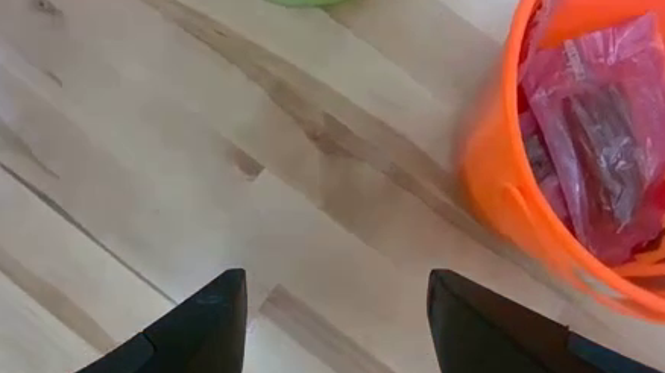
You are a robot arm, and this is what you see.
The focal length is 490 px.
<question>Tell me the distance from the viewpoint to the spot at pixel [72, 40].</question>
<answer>The depth of the spot at pixel [72, 40] is 26.8 cm.</answer>
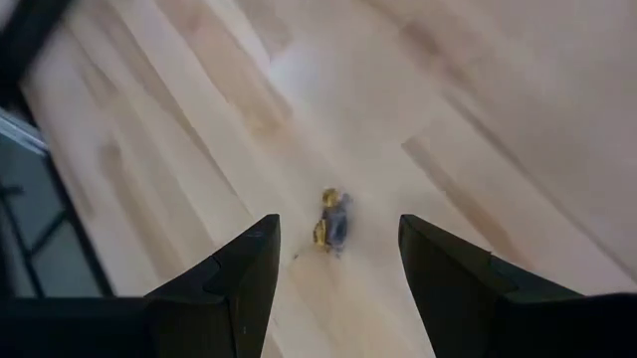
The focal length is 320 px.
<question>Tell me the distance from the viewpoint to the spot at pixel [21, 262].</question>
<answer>The depth of the spot at pixel [21, 262] is 43.3 cm.</answer>
